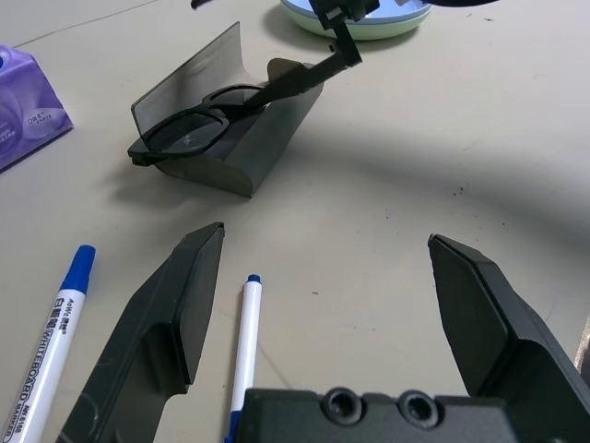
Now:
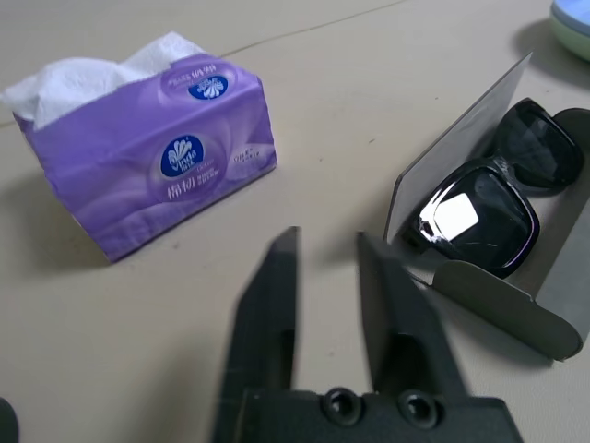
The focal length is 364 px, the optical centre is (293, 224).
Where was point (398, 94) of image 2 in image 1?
[173, 65]
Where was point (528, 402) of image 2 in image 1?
[234, 222]
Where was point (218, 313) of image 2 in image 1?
[31, 227]
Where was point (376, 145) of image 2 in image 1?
hidden
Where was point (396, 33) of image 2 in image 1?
[175, 19]
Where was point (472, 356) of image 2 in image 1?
[206, 209]
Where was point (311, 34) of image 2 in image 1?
[101, 24]
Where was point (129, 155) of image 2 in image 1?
out of view
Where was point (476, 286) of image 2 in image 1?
[200, 166]
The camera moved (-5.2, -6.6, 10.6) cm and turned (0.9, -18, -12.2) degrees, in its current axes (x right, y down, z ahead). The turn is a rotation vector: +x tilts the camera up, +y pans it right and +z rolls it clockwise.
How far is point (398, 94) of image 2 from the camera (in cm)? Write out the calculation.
Match in image 1: (173, 65)
Lens distortion: small
With the camera's turn undone = (173, 65) rotated by (-0.9, 18, 12.2) degrees = (325, 69)
Parallax in x = 325 - 398 = -73 px
Pixels from centre = 325 - 293 = 32 px
Depth = (focal length × move right - pixels from centre × move ahead) / parallax = (364 × (-5.2) - 32 × 10.6) / (-73) = (-1892.8 - 339.2) / (-73) = -2232 / (-73) = 30.6 cm
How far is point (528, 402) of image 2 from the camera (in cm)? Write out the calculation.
Match in image 1: (234, 222)
Lens distortion: small
With the camera's turn undone = (234, 222) rotated by (-0.9, 18, 12.2) degrees = (350, 228)
Parallax in x = 350 - 528 = -178 px
Pixels from centre = 350 - 293 = 57 px
Depth = (focal length × move right - pixels from centre × move ahead) / parallax = (364 × (-5.2) - 57 × 10.6) / (-178) = (-1892.8 - 604.2) / (-178) = -2497 / (-178) = 14.0 cm
